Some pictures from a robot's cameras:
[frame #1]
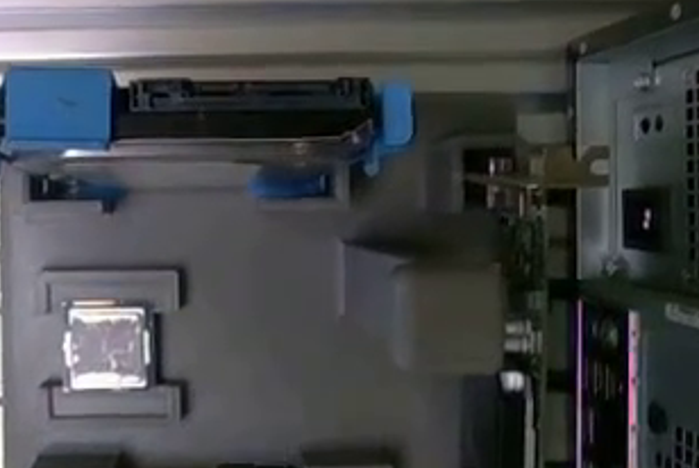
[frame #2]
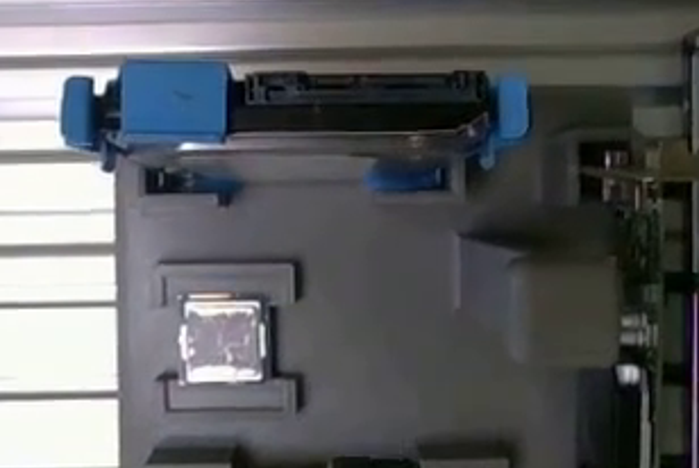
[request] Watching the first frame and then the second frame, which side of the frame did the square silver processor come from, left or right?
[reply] left
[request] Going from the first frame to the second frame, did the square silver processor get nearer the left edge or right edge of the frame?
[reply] right edge
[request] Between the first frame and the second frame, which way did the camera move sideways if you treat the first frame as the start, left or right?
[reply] left
